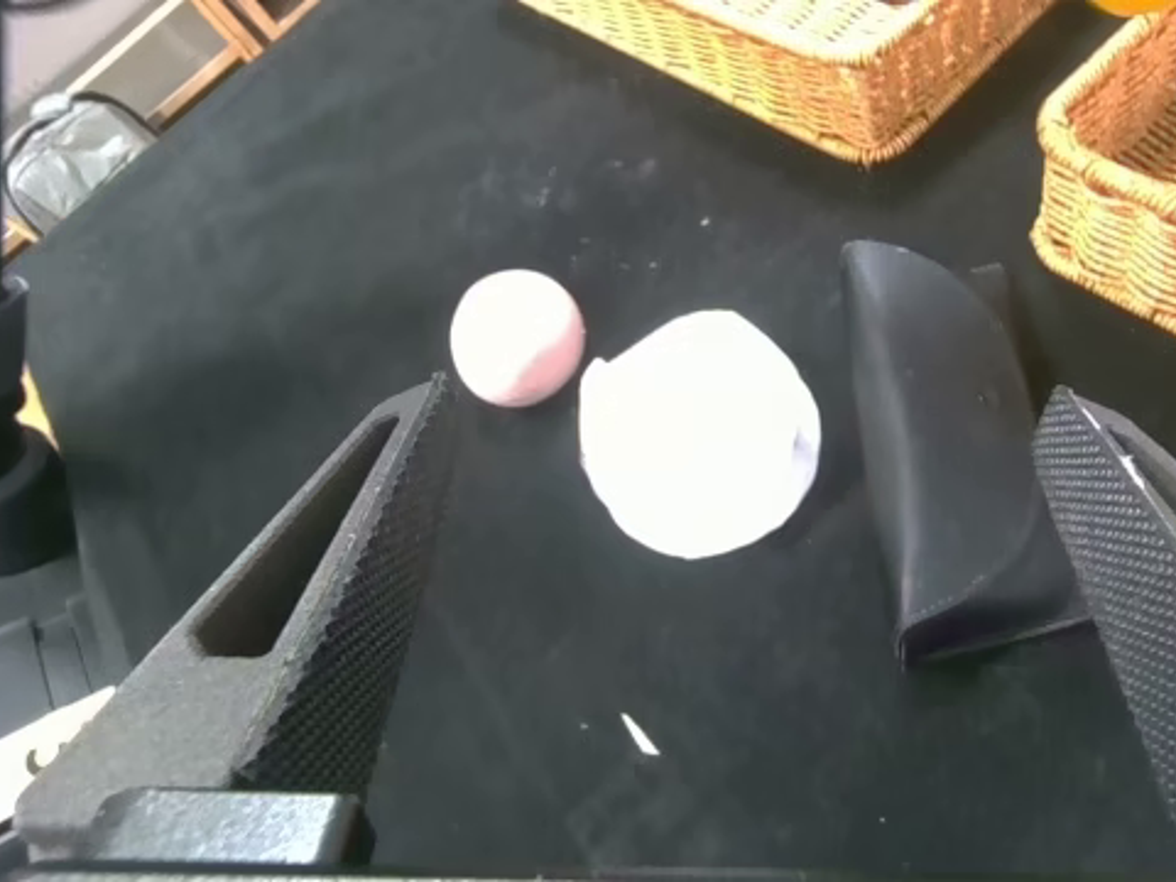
So how far away from us is the pink bun at x=515, y=336 in this picture (inches)?
=> 15 inches
2 inches wide hole, the pink bun at x=515, y=336 pass or not
=> No
